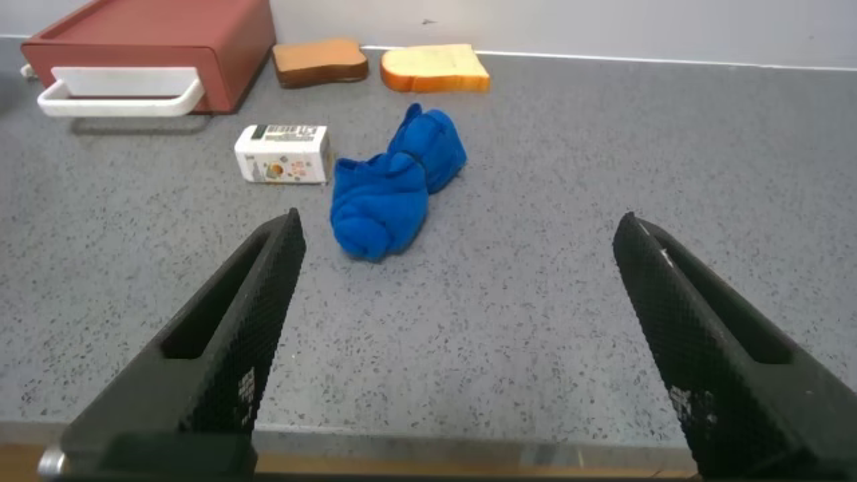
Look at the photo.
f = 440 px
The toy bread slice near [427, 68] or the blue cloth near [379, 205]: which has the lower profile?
toy bread slice

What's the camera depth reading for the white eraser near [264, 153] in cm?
38.1

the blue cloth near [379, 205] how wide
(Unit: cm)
7.2

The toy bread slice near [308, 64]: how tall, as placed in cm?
2.7

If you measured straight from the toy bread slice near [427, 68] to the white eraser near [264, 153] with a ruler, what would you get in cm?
25.8

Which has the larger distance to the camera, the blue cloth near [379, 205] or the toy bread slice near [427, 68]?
toy bread slice

